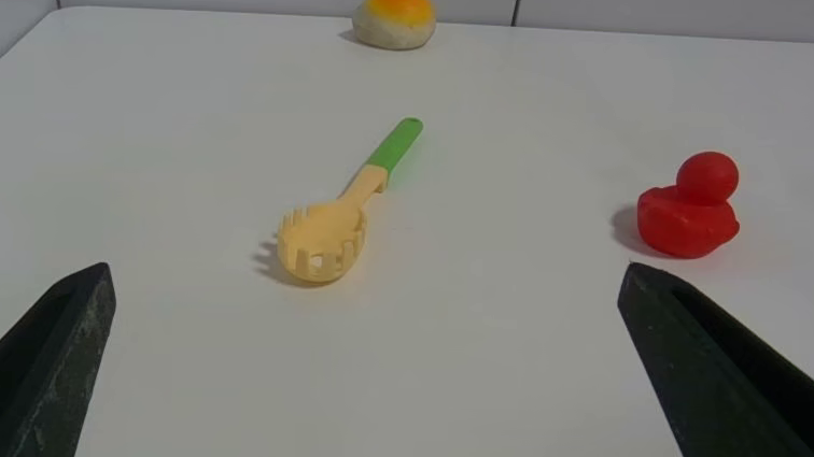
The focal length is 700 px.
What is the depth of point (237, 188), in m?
0.378
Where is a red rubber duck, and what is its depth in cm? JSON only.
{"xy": [685, 216], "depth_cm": 32.5}
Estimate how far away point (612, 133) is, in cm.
44.9
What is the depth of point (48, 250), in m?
0.330
